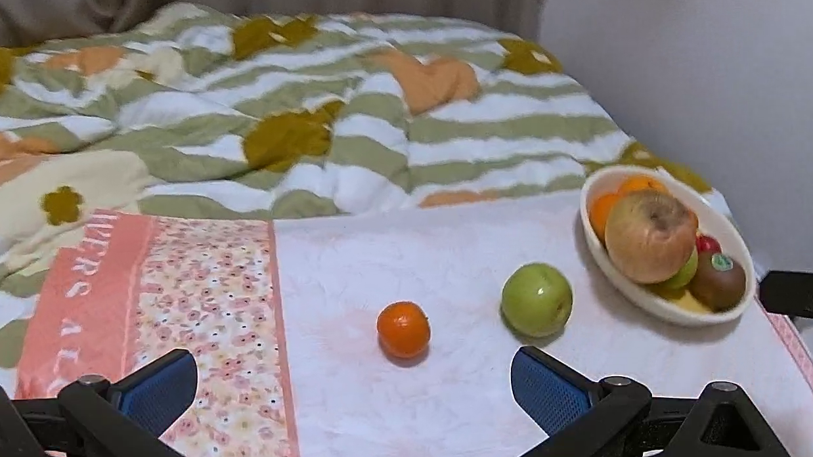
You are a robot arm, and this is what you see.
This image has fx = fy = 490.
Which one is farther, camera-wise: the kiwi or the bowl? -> the bowl
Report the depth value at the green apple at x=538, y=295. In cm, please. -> 31.8 centimetres
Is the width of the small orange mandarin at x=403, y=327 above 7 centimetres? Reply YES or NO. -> NO
